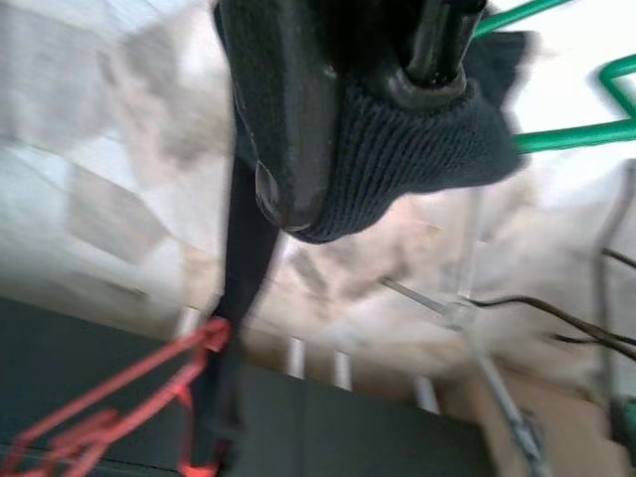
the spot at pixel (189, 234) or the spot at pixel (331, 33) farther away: The spot at pixel (189, 234)
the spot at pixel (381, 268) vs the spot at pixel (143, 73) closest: The spot at pixel (143, 73)
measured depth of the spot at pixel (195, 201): 104.1 cm
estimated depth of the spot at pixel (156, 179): 99.7 cm
